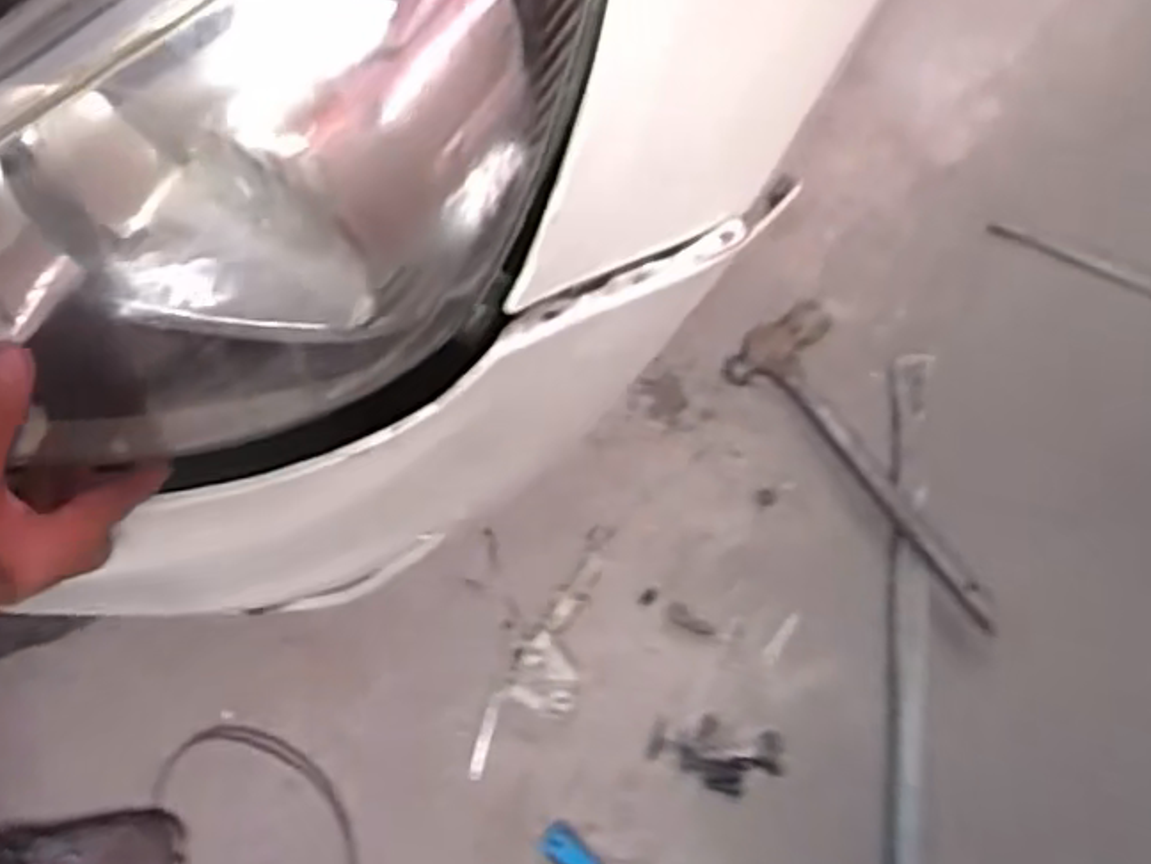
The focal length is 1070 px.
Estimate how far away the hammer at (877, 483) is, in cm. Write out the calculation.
Edge pixels: (730, 357), (995, 631)
Physical span parallel to the image plane ≈ 38.8 cm
Apparent span = √((995 − 730)² + (631 − 357)²) = 381 px
Distance from the camera = focal length × physical span ÷ apparent span = 1070 × 38.8 ÷ 381 = 109.0 cm
